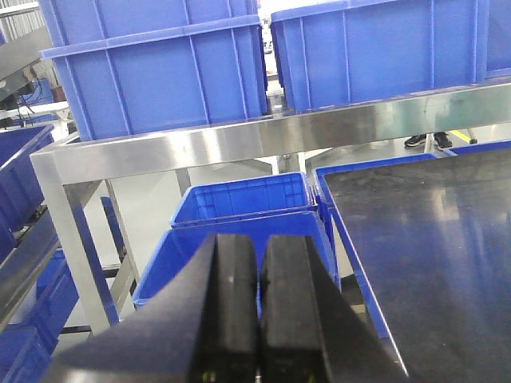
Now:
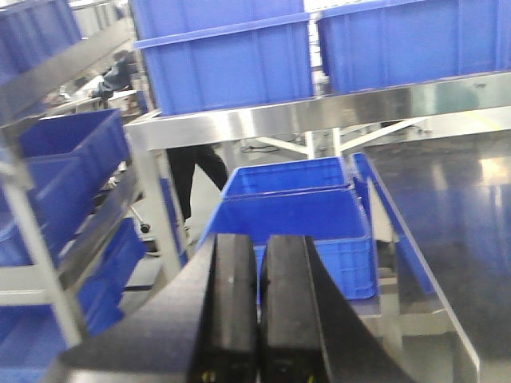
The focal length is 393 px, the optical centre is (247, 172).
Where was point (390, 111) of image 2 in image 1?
[355, 133]
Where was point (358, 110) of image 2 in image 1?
[318, 132]
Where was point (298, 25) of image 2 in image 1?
[244, 29]
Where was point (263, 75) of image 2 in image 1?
[204, 90]
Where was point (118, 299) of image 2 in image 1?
[52, 347]
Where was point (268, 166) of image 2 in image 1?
[225, 184]
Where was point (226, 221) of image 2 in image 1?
[176, 252]
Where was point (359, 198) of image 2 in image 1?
[323, 222]
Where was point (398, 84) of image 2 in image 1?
[364, 100]
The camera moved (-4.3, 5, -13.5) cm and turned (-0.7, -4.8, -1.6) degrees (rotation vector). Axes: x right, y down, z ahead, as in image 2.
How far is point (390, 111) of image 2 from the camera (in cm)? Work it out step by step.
Same point in image 1: (355, 133)
Lens distortion: small
Without the rotation = (355, 133) rotated by (0.7, 4.8, 1.6) degrees = (393, 131)
Disparity in y = 131 - 111 = 20 px
Pixels from centre = 131 - 172 = -41 px
Depth = (focal length * move down - pixels from centre * move ahead) / disparity = (393 * 5 - (-41) * (-13.5)) / 20 = (1965 - 553.5) / 20 = 1411.5 / 20 = 70.6 cm
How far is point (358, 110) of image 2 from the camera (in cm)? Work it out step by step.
Same point in image 1: (318, 132)
Lens distortion: small
Without the rotation = (318, 132) rotated by (0.7, 4.8, 1.6) degrees = (354, 129)
Disparity in y = 129 - 110 = 19 px
Pixels from centre = 129 - 172 = -43 px
Depth = (focal length * move down - pixels from centre * move ahead) / disparity = (393 * 5 - (-43) * (-13.5)) / 19 = (1965 - 580.5) / 19 = 1384.5 / 19 = 72.9 cm
